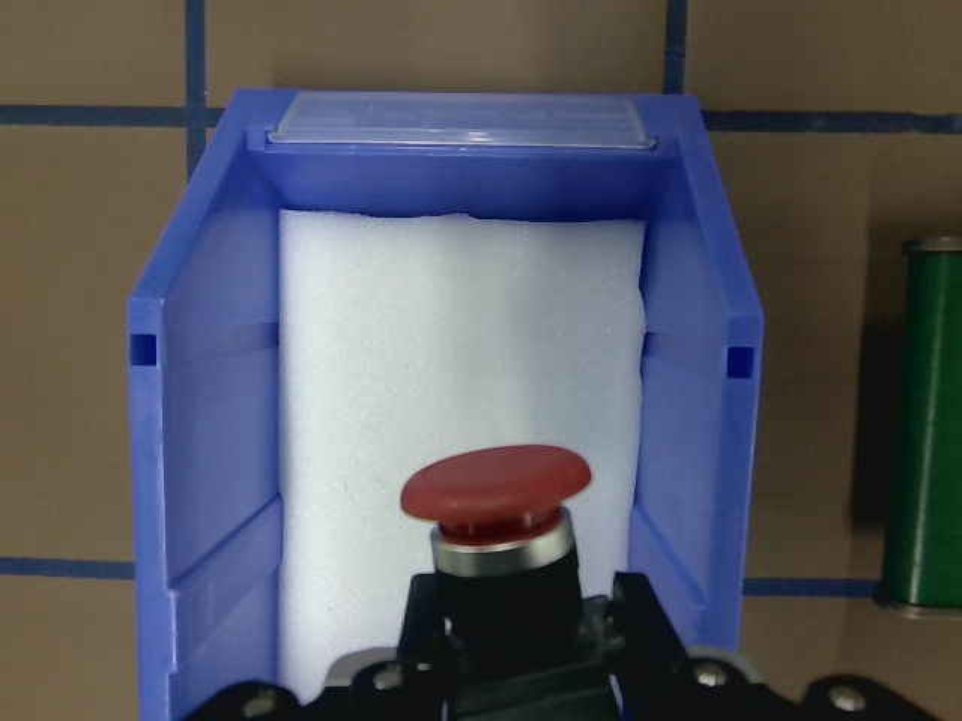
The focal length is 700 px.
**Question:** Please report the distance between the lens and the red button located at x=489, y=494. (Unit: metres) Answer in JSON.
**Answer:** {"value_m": 0.124}

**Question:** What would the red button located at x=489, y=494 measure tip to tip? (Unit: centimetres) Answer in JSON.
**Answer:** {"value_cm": 3.7}

